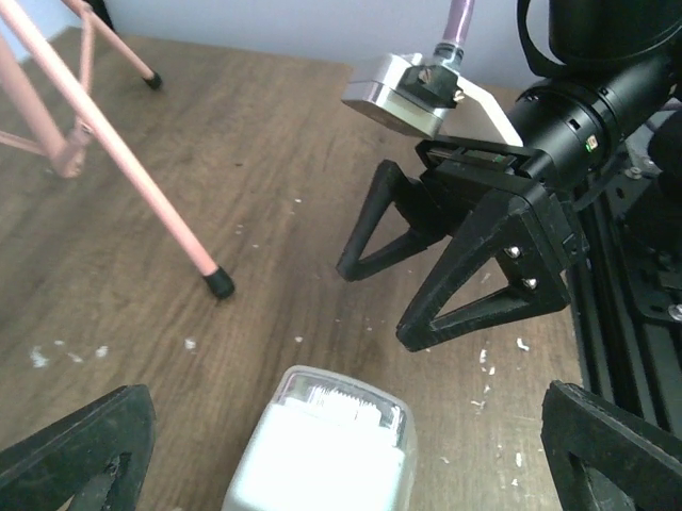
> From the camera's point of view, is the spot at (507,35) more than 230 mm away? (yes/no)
yes
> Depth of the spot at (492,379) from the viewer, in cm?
32.3 cm
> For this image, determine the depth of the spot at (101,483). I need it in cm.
8.0 cm
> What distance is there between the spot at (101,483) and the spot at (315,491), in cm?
4.5 cm
